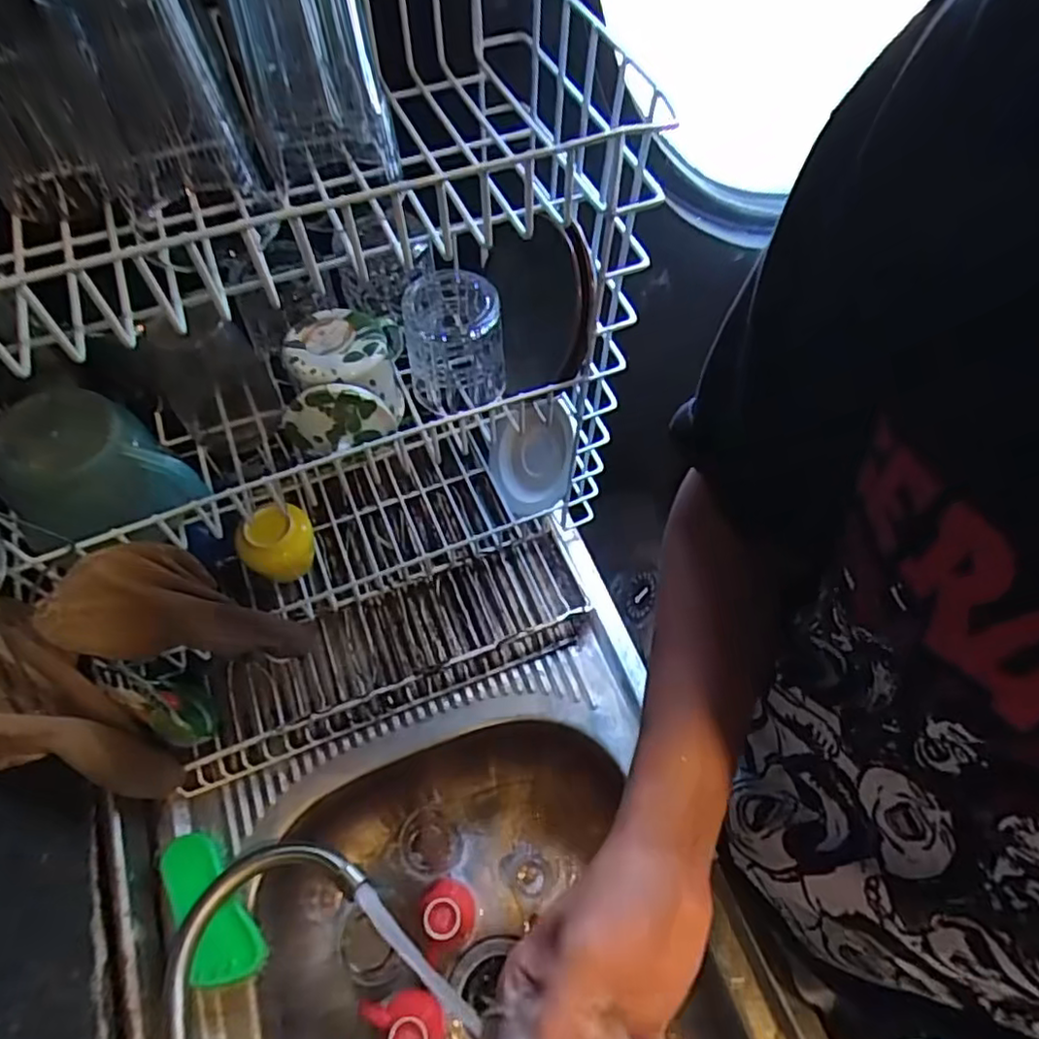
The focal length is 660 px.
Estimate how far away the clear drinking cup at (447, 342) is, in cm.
54.2
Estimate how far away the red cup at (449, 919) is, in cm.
65.3
